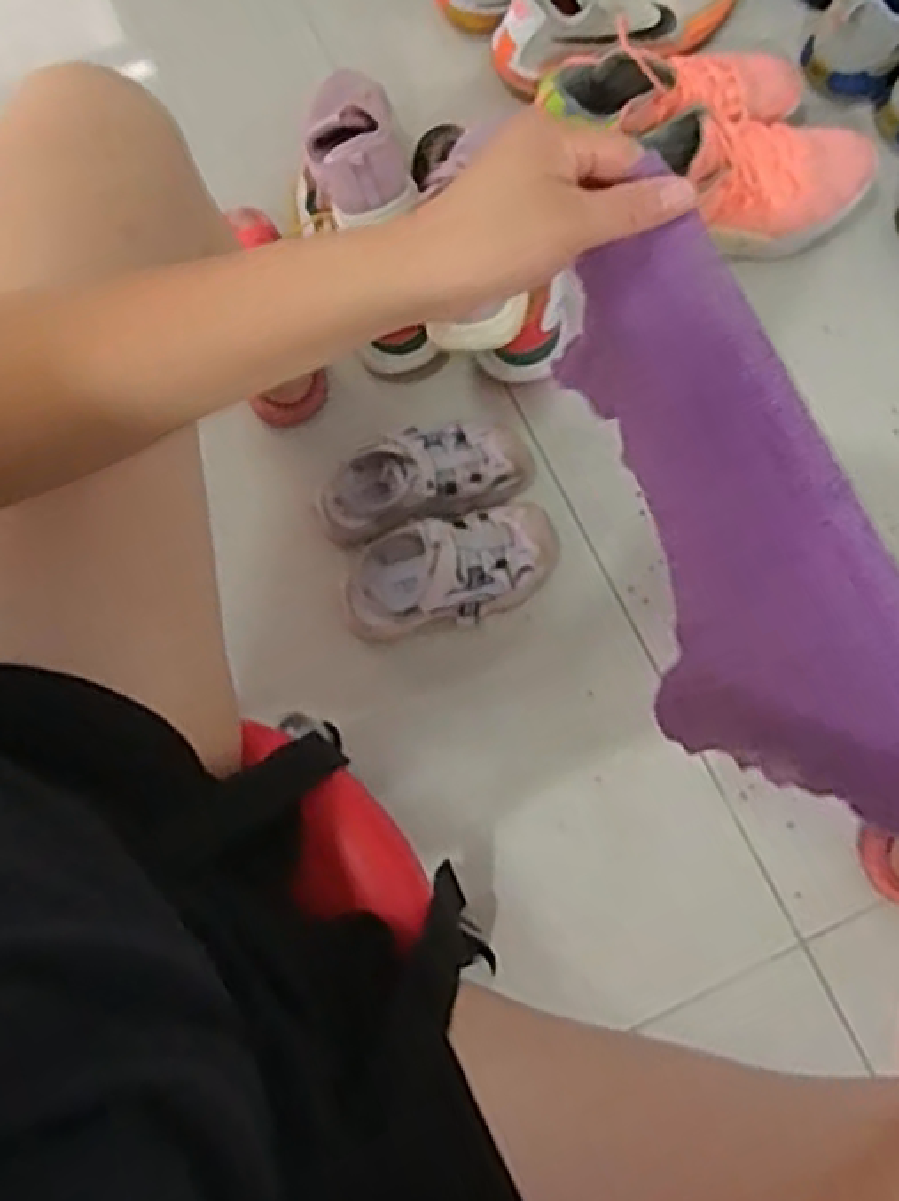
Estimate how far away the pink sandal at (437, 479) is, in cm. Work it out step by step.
Edges: (321, 508), (522, 449)
Actual span ≈ 19.9 cm
Span in pixels = √((522 - 321)² + (508 - 449)²) = 209 px
Focal length ≈ 1000 px
Depth = focal length · actual span / span in pixels = 1000 · 19.9 / 209 = 95.2 cm
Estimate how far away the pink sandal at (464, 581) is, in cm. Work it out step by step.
Edges: (345, 593), (558, 546)
Actual span ≈ 19.6 cm
Span in pixels = √((558 - 345)² + (593 - 546)²) = 218 px
Depth = focal length · actual span / span in pixels = 1000 · 19.6 / 218 = 89.9 cm
